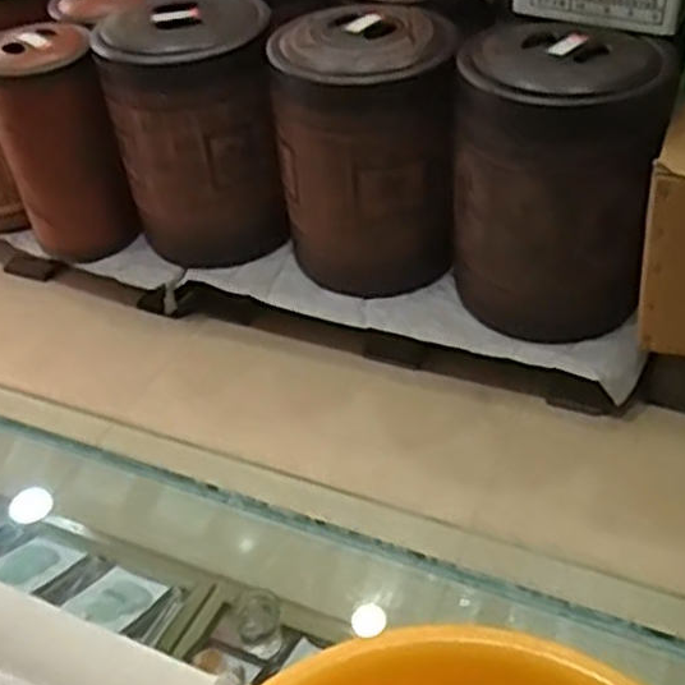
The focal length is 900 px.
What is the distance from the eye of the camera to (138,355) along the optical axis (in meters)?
2.193

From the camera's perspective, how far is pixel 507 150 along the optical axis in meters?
1.582

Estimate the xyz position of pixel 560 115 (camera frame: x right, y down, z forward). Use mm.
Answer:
(366, -381, 1489)

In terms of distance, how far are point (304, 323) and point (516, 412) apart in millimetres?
540

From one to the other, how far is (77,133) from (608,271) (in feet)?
3.996

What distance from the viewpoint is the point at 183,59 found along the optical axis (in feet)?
5.803

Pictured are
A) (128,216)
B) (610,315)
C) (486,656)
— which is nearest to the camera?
(486,656)

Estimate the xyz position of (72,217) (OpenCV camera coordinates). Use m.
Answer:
(-0.673, -0.311, 2.251)

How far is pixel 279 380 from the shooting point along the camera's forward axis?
2.091m

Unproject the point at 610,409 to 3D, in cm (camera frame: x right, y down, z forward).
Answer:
(54.9, 13.8, 182.5)

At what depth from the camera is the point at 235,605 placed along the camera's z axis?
2.305ft

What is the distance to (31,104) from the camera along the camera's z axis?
201.4cm

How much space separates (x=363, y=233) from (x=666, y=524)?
0.792m

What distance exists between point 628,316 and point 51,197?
1391 mm

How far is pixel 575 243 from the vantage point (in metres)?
1.626

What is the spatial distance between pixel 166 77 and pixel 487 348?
0.866 meters

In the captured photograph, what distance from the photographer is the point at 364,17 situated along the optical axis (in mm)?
1763

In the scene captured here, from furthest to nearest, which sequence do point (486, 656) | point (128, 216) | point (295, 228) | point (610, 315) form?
1. point (128, 216)
2. point (295, 228)
3. point (610, 315)
4. point (486, 656)

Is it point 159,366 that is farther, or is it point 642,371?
point 159,366

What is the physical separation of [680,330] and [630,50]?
51.3 cm

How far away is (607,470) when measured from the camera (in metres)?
1.744

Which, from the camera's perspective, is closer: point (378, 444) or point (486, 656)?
point (486, 656)
